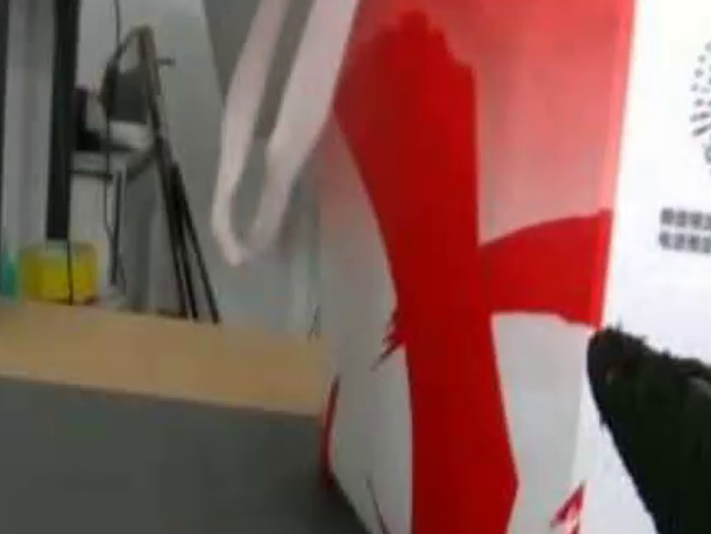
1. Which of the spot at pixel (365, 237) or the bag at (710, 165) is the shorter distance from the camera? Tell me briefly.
The bag at (710, 165) is in front.
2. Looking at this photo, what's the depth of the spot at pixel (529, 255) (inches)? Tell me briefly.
That's 11.8 inches.
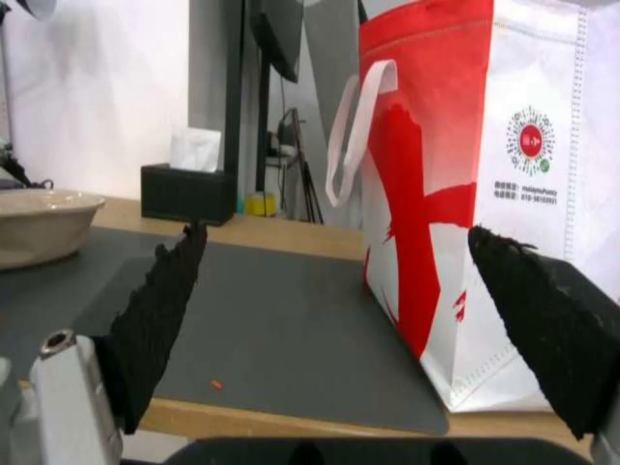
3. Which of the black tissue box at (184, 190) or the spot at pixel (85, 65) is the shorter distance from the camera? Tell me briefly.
The black tissue box at (184, 190) is in front.
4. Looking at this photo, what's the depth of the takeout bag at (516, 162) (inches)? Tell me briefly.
That's 10.5 inches.
